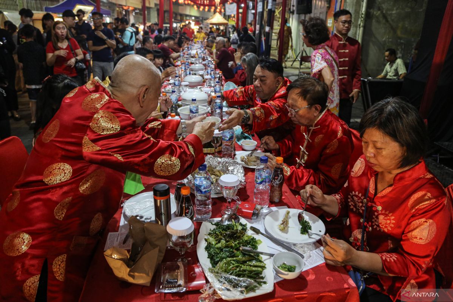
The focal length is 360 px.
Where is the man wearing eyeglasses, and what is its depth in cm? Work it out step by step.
Position in the image: (313, 140)
Edge pixels: (303, 77), (323, 191)
Apparent size = sqrt((323 - 303)^2 + (191 - 77)^2) = 116 px
True size ≈ 62.5 cm
Depth = focal length * true size / apparent size = 360 * 62.5 / 116 = 194.0 cm
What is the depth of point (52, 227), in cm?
126.4
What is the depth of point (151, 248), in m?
1.218
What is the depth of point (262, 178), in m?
1.584
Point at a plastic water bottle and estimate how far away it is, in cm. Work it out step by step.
Position in the image: (203, 193)
Edge pixels: (202, 164), (203, 218)
Apparent size = sqrt((203 - 202)^2 + (218 - 164)^2) = 54 px
True size ≈ 22.3 cm
Depth = focal length * true size / apparent size = 360 * 22.3 / 54 = 148.7 cm
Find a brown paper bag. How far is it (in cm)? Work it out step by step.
Position in the image: (139, 253)
Edge pixels: (122, 279), (158, 225)
Apparent size = sqrt((158 - 122)^2 + (279 - 225)^2) = 65 px
True size ≈ 21.3 cm
Depth = focal length * true size / apparent size = 360 * 21.3 / 65 = 118.0 cm
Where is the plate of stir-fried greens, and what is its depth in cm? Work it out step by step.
Position in the image: (234, 260)
Edge pixels: (202, 224), (267, 292)
Apparent size = sqrt((267 - 202)^2 + (292 - 224)^2) = 94 px
True size ≈ 32.3 cm
Depth = focal length * true size / apparent size = 360 * 32.3 / 94 = 123.7 cm
